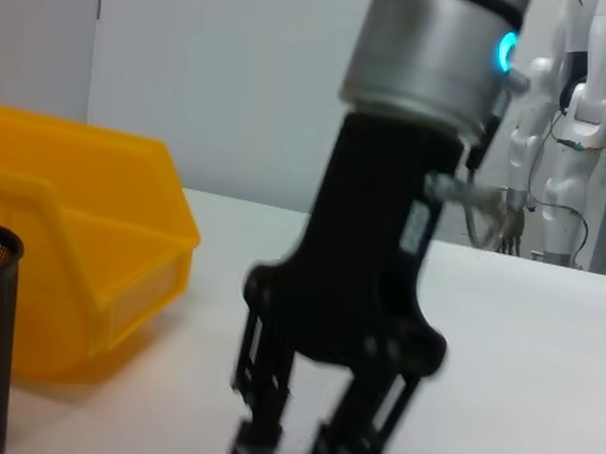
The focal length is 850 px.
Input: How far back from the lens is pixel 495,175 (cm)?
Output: 265.2 cm
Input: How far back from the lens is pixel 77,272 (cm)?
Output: 44.5 cm
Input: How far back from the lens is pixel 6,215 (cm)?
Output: 44.9 cm
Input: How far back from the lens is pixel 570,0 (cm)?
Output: 213.7 cm
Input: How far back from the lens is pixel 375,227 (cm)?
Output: 30.2 cm
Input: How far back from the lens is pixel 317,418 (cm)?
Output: 49.7 cm
